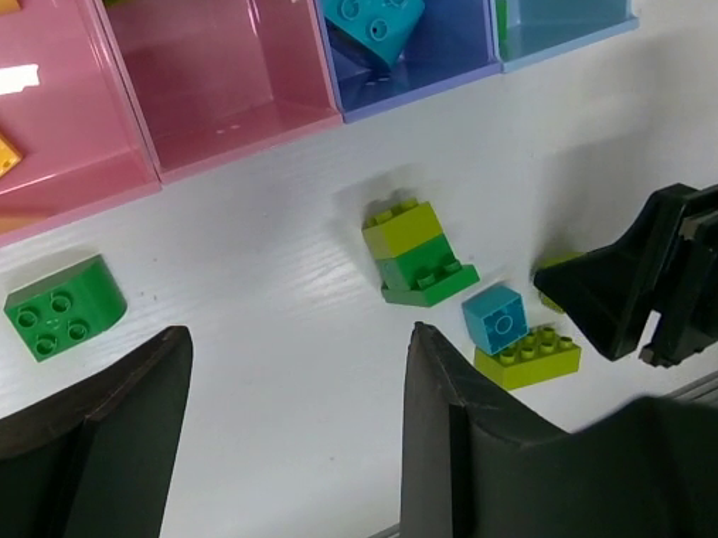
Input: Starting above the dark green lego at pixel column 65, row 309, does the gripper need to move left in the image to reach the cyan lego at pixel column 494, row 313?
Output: no
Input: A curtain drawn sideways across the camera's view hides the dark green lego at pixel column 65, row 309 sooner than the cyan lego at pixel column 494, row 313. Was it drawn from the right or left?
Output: left
